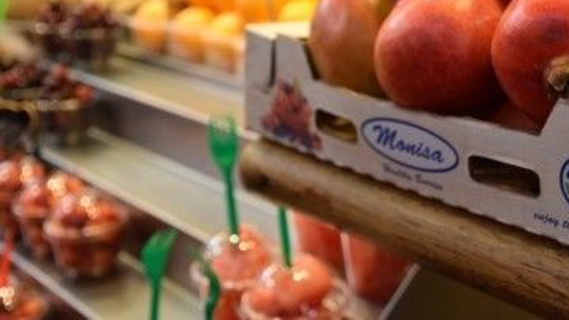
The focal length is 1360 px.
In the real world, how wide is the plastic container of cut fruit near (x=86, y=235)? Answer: 0.3 ft
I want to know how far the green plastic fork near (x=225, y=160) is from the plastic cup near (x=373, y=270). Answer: 0.6 ft
